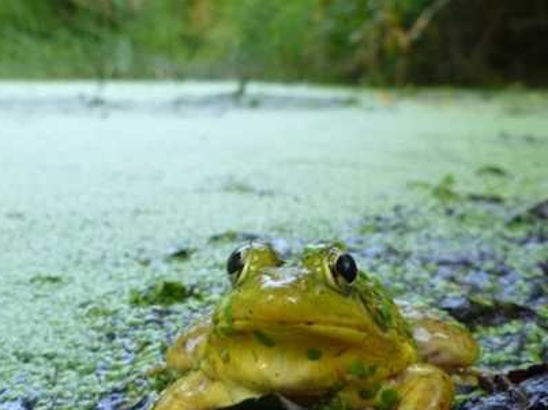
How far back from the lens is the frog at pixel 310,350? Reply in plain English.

Somewhere near 287mm.

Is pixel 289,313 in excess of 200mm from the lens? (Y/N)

Y

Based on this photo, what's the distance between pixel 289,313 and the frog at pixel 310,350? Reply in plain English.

roughly 15mm

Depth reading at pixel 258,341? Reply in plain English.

Depth: 285mm.

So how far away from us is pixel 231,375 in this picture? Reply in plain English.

It's roughly 292mm from the lens.

